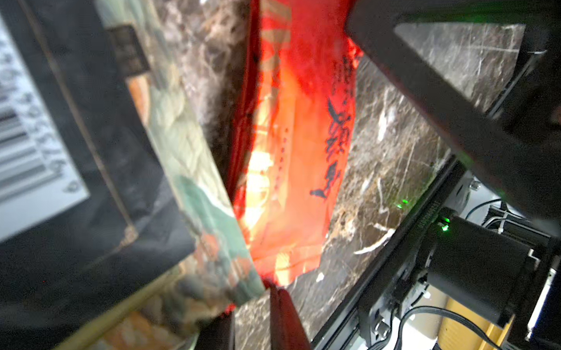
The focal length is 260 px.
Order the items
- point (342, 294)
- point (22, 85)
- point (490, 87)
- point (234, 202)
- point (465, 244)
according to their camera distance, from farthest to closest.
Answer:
point (490, 87) > point (465, 244) > point (342, 294) > point (234, 202) > point (22, 85)

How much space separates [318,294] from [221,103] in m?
0.123

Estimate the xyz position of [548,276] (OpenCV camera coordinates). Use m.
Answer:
(0.172, 0.060, 0.190)

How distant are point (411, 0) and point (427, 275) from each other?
22.7cm

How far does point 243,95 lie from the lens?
73 mm

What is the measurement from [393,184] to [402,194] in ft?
0.081

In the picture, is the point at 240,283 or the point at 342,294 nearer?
the point at 240,283

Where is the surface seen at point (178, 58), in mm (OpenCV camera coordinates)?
(-25, -26, 59)

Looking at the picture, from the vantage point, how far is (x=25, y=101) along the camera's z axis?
41 mm

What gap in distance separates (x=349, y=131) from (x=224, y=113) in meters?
0.047

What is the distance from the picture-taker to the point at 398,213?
203mm

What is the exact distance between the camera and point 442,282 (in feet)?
0.750

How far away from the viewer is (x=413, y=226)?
8.65 inches

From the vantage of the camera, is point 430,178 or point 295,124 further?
point 430,178

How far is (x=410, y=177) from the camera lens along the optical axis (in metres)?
0.197

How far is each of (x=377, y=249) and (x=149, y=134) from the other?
182 millimetres

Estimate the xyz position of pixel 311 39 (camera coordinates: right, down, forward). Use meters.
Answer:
(0.009, -0.038, 0.076)

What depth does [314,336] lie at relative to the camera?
17.2 cm

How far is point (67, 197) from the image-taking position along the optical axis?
0.048 m

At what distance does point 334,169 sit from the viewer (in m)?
0.097

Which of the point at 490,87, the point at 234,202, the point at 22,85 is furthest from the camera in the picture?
the point at 490,87

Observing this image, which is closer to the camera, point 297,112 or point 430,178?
point 297,112
